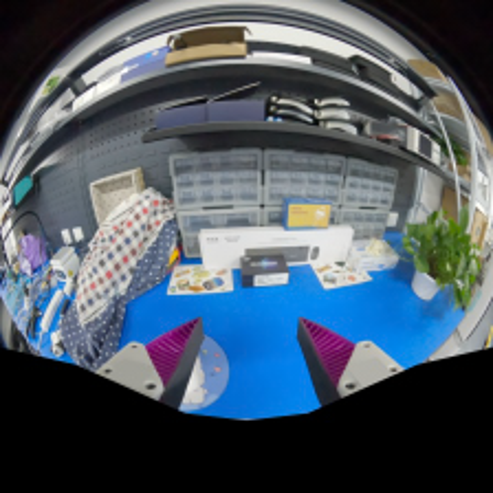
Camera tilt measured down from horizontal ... 32 deg
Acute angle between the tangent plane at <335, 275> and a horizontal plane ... 1 deg
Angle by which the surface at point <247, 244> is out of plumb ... 3 deg
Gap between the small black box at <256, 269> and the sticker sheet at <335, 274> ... 4.7in
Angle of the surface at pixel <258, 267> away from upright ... 86 deg
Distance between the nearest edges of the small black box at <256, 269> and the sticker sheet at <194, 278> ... 1.3in
